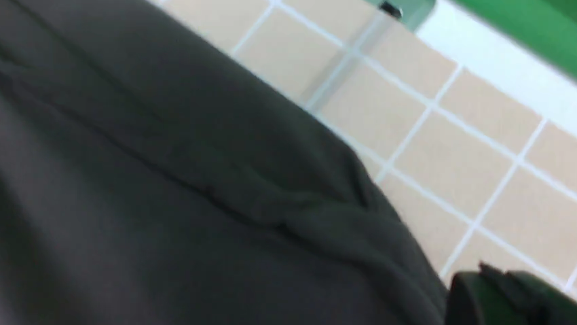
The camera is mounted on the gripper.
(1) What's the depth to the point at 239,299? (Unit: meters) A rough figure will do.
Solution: 0.26 m
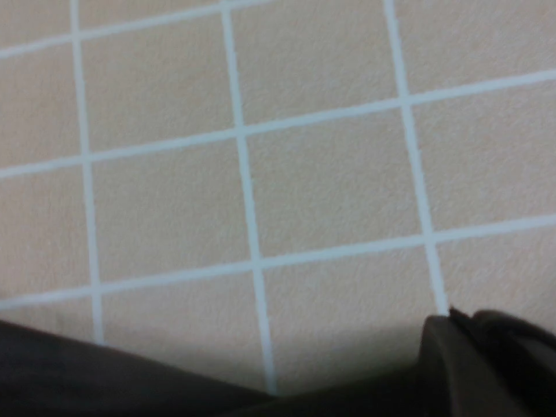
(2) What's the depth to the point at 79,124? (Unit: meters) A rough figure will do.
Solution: 0.15 m
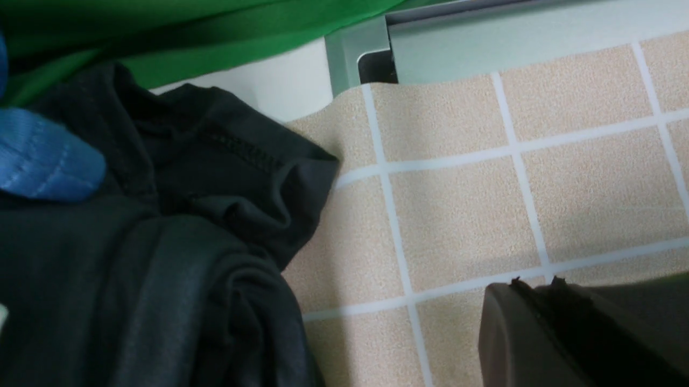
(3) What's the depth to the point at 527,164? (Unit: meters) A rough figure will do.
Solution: 0.16 m
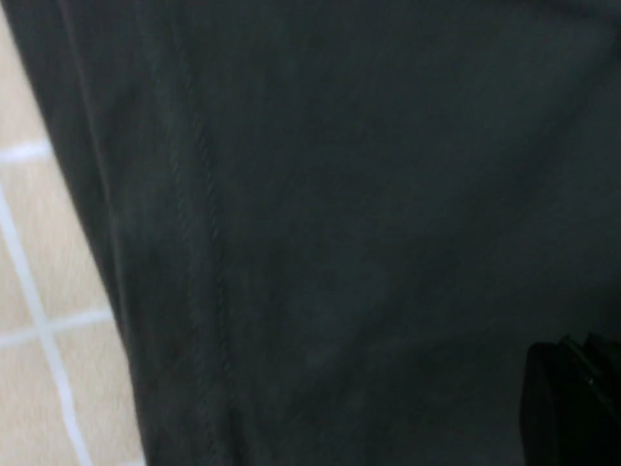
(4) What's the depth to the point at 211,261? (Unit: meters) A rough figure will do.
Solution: 0.13 m
